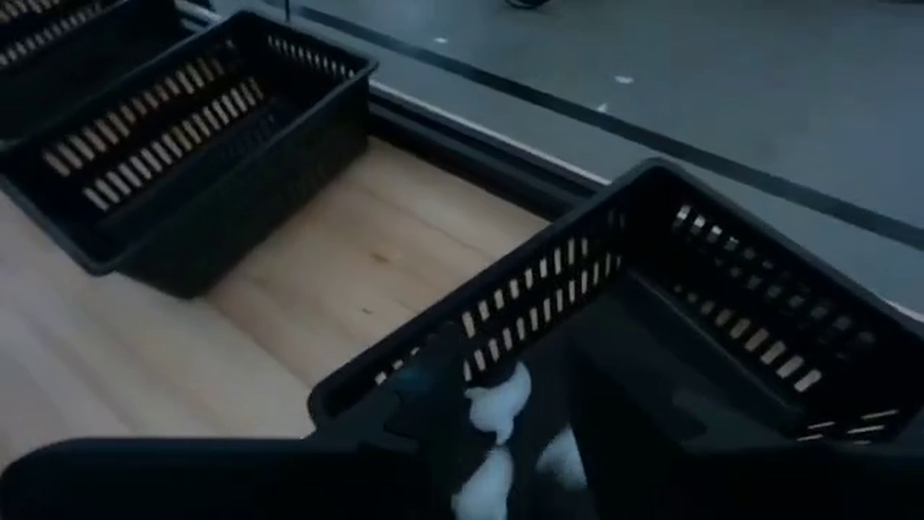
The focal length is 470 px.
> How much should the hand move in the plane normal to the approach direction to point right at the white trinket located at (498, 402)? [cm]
Right 0.1 centimetres and down 5.5 centimetres.
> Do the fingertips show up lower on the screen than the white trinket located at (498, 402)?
No.
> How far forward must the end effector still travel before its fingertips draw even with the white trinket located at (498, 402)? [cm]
5.0 centimetres.
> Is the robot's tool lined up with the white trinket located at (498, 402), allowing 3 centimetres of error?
No.
